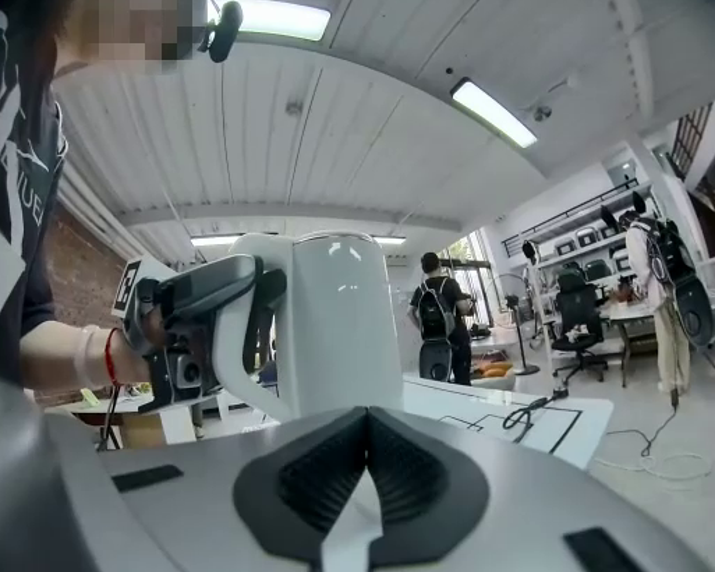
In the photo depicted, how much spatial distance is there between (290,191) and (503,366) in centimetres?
328.9

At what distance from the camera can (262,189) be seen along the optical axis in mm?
2366

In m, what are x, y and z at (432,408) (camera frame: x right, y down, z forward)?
(0.176, 0.285, 0.428)

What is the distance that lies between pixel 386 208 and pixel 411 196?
44.4 centimetres

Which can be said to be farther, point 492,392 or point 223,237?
point 223,237

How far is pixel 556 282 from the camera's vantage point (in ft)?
7.37

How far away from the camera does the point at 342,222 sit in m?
3.23

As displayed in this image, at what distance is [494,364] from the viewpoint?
77.89 inches

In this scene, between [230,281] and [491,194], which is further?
[491,194]

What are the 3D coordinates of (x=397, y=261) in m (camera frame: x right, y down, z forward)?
(0.977, -0.599, 5.033)

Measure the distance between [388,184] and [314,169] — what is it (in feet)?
3.32

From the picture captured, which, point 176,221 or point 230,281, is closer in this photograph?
point 230,281

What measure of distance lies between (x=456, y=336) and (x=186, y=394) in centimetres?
190.7

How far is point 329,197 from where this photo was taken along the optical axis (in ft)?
9.19

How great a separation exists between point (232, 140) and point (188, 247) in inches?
92.20

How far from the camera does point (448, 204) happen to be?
3.31 metres

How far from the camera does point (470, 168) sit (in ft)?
7.95

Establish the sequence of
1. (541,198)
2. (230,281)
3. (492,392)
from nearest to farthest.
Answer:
(230,281), (492,392), (541,198)

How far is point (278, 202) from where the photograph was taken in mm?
2690

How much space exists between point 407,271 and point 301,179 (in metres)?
3.38

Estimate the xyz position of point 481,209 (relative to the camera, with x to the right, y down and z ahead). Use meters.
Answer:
(2.315, -1.470, 3.523)

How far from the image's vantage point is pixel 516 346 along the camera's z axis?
9.613 feet

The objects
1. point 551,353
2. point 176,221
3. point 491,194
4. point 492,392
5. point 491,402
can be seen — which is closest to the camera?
point 491,402
